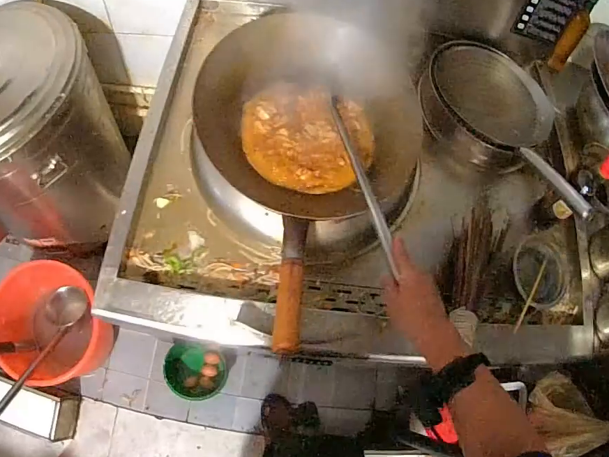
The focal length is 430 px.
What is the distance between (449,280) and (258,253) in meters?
0.34

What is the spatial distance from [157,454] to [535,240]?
126.1 centimetres

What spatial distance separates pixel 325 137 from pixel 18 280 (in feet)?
3.25

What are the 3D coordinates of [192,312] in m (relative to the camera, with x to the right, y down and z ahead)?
(-0.173, 0.135, 0.655)

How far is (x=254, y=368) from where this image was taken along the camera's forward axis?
4.456 ft

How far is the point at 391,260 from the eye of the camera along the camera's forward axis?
60.9 centimetres

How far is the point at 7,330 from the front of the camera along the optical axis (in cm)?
102.6

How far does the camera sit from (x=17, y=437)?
3.755 feet

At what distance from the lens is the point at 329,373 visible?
139.4cm

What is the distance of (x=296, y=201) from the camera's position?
73.2cm

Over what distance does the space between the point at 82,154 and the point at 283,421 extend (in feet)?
3.40

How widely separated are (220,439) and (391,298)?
3.226ft

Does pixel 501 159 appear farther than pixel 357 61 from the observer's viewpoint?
Yes

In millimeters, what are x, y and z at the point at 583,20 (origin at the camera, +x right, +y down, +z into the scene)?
(761, -497, 845)

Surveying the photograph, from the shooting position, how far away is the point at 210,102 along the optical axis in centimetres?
64.0

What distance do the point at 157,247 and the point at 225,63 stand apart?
0.34 meters

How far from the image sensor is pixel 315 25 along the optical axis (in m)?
0.63

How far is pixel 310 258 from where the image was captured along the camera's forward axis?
0.71m

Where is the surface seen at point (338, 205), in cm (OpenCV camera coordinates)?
(5.9, -3.9, 75.3)
